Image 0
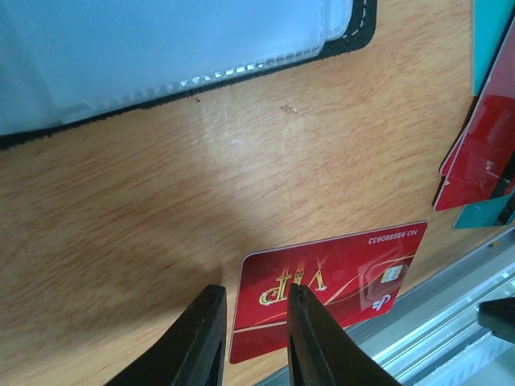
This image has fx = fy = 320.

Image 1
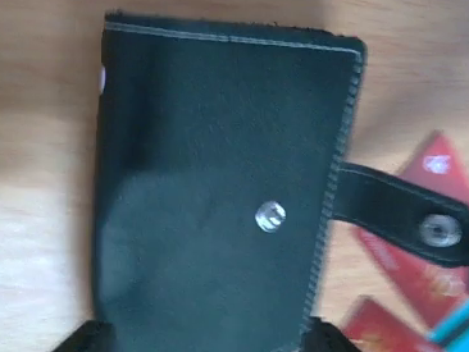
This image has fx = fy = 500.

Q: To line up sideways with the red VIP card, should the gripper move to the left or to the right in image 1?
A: right
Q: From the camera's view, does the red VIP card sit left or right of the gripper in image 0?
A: right
